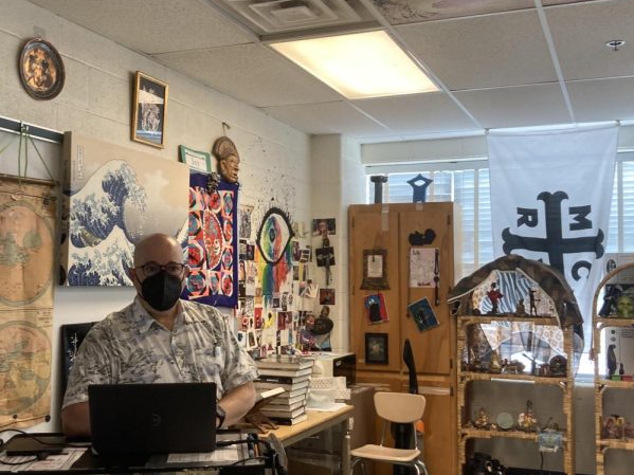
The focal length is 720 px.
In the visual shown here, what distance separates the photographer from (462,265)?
5.54 metres

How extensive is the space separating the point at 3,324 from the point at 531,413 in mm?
3858

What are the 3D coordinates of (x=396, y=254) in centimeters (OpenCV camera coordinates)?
(60, 13, 546)

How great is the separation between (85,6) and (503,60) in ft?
6.85

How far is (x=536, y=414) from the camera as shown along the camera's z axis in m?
5.39

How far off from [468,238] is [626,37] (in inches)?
104

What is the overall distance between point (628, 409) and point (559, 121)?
6.98 feet

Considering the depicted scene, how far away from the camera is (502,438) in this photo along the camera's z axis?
536cm

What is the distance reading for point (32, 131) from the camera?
288 centimetres

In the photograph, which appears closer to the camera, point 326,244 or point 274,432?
point 274,432

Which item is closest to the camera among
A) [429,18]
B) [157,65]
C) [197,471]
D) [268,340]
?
[197,471]

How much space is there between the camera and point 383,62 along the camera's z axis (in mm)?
3999

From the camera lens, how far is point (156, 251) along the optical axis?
247 centimetres

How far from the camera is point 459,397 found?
17.0 ft

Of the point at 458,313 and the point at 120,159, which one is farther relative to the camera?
the point at 458,313

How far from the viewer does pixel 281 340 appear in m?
5.04

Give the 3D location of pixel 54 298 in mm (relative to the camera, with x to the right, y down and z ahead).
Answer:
(-1116, 261, 2999)

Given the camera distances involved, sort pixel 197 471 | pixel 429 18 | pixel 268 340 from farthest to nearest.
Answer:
pixel 268 340
pixel 429 18
pixel 197 471

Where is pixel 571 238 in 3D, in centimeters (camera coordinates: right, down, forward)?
(180, 1, 516)

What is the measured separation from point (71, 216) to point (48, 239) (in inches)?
5.5

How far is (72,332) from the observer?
3.07 m

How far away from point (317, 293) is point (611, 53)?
2.77 m

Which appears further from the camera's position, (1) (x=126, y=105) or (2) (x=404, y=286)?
(2) (x=404, y=286)
